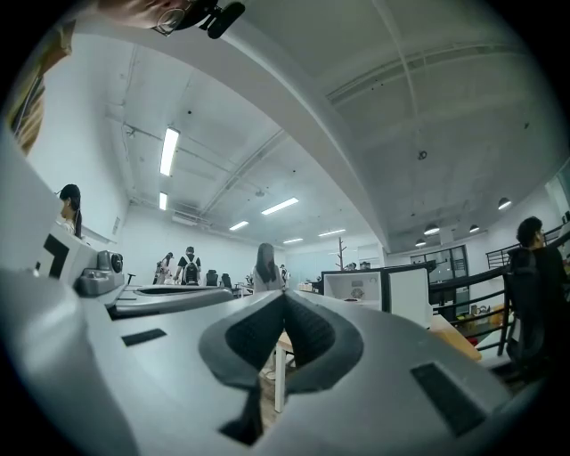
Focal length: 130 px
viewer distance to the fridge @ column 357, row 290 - 878 mm
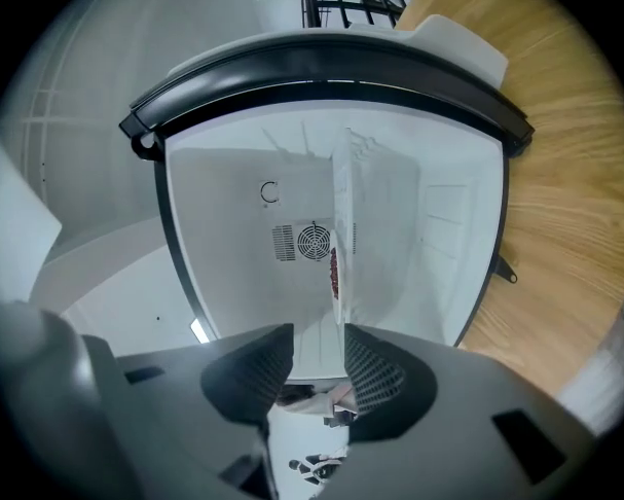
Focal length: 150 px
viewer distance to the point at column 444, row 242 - 243 mm
